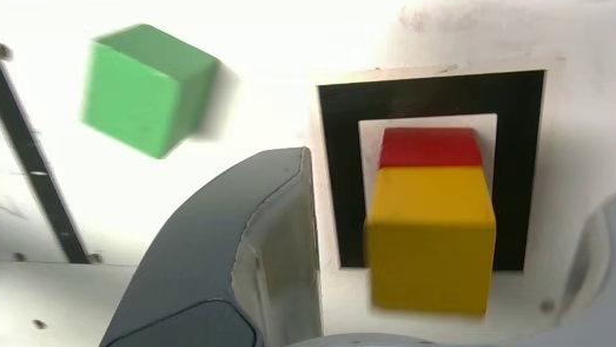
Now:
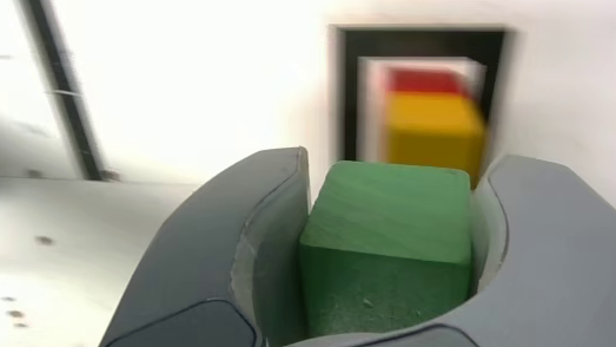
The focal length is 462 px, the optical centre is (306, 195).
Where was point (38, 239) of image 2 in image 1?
[33, 323]
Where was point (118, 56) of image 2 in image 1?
[83, 132]
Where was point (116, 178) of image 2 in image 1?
[98, 260]
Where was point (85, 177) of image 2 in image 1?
[67, 260]
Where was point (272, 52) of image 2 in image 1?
[246, 118]
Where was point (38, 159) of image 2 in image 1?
[21, 242]
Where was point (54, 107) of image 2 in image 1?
[30, 189]
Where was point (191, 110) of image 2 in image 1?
[166, 186]
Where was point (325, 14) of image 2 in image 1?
[301, 71]
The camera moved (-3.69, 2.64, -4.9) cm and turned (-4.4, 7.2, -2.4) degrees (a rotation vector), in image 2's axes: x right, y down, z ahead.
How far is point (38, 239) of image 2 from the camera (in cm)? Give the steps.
Match in image 1: (33, 323)
Lens distortion: small
With the camera's turn undone = (33, 323) rotated by (4.4, -7.2, 2.4) degrees = (-51, 282)
Parallax in x = -51 - 38 = -89 px
Pixels from centre = -51 - 306 = -357 px
Depth = (focal length * move right - pixels from centre * move ahead) / parallax = (462 * (-3.69) - (-357) * (-4.9)) / (-89) = (-1704.78 - 1749.3) / (-89) = -3454.08 / (-89) = 38.8 cm
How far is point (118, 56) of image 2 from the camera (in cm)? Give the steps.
Match in image 1: (83, 132)
Lens distortion: small
With the camera's turn undone = (83, 132) rotated by (4.4, -7.2, 2.4) degrees = (6, 78)
Parallax in x = 6 - 118 = -112 px
Pixels from centre = 6 - 306 = -300 px
Depth = (focal length * move right - pixels from centre * move ahead) / parallax = (462 * (-3.69) - (-300) * (-4.9)) / (-112) = (-1704.78 - 1470) / (-112) = -3174.78 / (-112) = 28.3 cm
